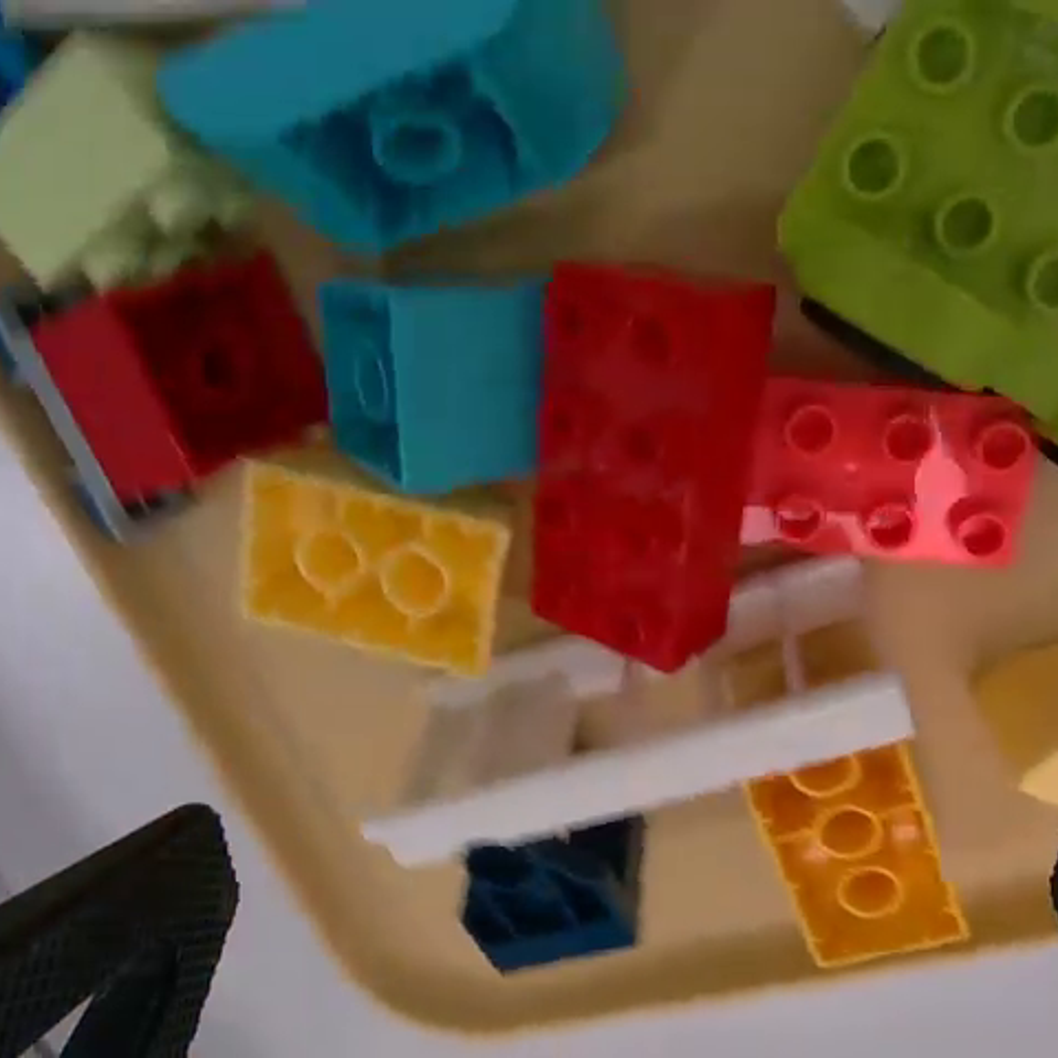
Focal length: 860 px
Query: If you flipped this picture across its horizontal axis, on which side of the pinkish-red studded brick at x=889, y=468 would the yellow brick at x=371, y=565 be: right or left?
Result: left
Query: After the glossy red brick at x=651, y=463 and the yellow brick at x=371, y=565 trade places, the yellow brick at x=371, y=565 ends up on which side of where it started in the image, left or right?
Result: right
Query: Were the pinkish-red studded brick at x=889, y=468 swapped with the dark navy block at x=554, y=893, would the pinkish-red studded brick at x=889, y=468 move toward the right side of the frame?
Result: no
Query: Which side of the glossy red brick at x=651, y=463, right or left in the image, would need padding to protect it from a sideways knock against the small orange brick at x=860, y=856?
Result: right
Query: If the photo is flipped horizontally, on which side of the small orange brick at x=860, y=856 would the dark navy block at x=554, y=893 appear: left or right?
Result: right
